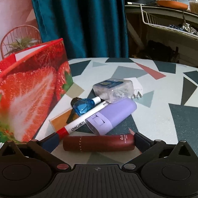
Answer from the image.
I'd like the real length of the lilac case @ (x=112, y=116), please. I need it in inches. No need to be exact. Digits only.
4

Please compute the straight-line distance between the dark red tube @ (x=99, y=144) and the red strawberry-printed box @ (x=25, y=97). I need it in inches. No need to be exact. Digits only.
6

Compare the red strawberry-printed box @ (x=25, y=97) with the dark red tube @ (x=99, y=144): which one is closer to the camera?
dark red tube

Could you check which is nearer to the camera, the white plug @ (x=137, y=88) or the lilac case @ (x=112, y=116)?
lilac case

